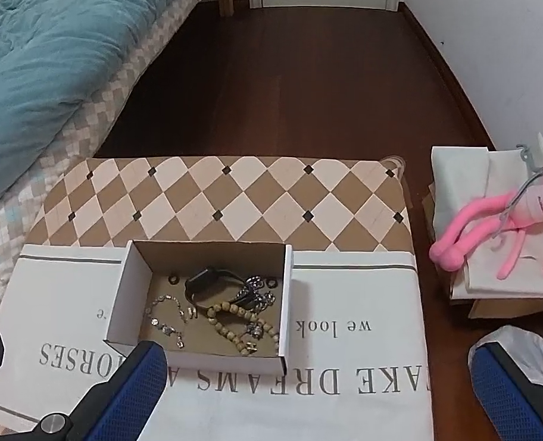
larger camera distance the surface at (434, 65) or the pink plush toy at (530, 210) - the surface at (434, 65)
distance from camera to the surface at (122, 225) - 49.4 cm
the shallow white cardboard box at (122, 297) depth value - 35.9 cm
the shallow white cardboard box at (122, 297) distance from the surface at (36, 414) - 20.3 cm
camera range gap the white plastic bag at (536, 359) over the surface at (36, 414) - 24.6 cm
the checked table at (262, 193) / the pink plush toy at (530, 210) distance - 61.4 cm
